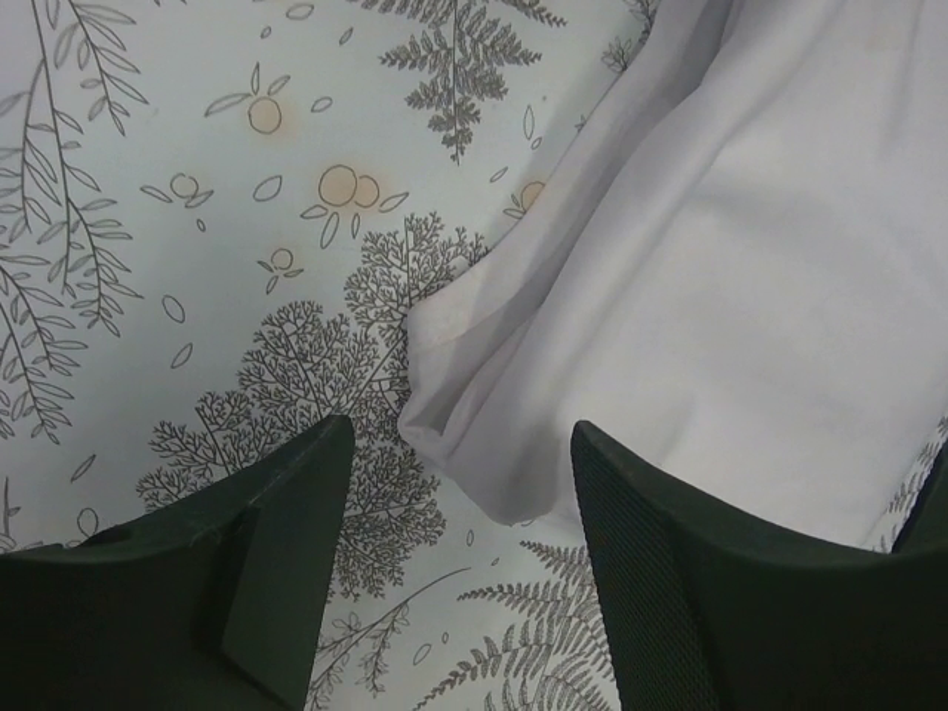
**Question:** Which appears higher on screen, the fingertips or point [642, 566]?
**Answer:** the fingertips

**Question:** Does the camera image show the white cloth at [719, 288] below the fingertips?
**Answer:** no

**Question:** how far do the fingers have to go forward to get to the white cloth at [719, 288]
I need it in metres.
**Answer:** 0.054 metres

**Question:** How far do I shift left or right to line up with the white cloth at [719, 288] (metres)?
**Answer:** right: 0.083 metres

